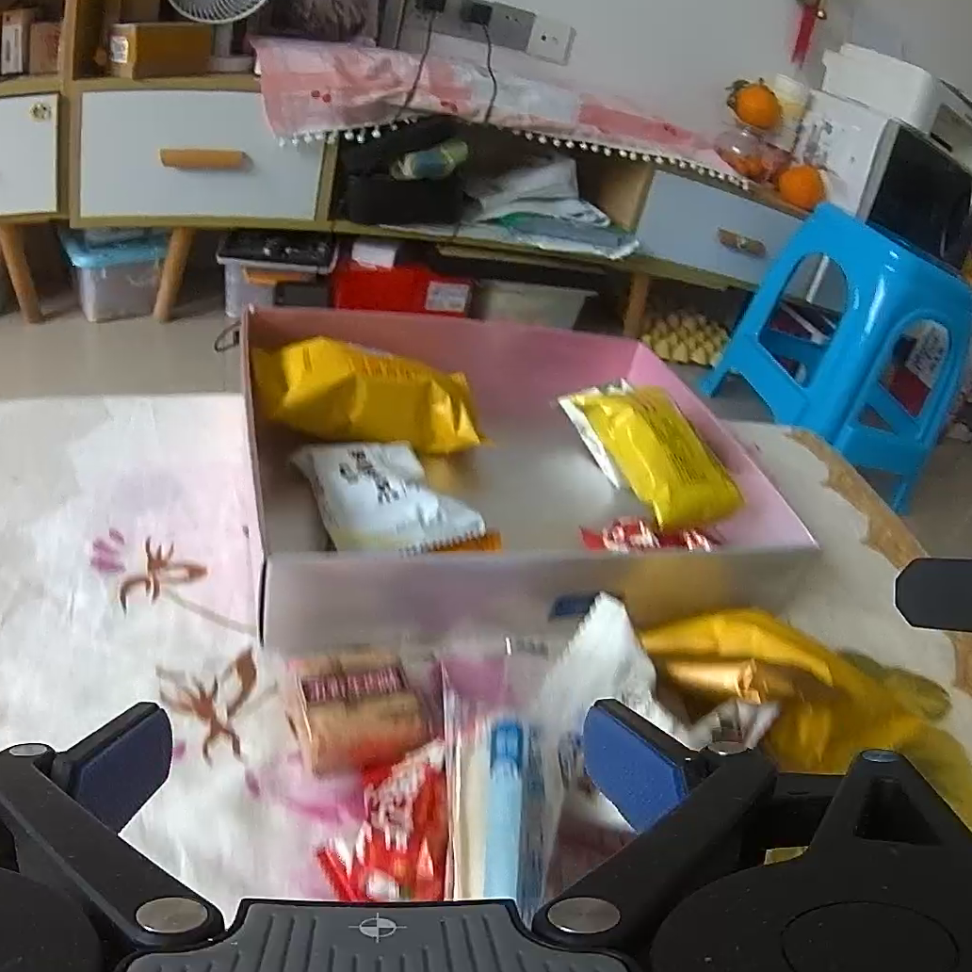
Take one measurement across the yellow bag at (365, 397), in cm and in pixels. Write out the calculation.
Actual size ≈ 11.3 cm
Endpoints: (253, 370), (475, 425)
Size in the image = √((475 − 253)² + (425 − 370)²) = 229 px
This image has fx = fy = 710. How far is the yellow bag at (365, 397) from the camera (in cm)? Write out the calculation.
Depth = focal length × actual size / size in the image = 710 × 11.3 / 229 = 35.0 cm
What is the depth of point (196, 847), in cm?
19.7
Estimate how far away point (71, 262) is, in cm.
106.2
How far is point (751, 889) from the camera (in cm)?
5.6
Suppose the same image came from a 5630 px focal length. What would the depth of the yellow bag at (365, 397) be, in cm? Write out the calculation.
Depth = focal length × actual size / size in the image = 5630 × 11.3 / 229 = 277.8 cm
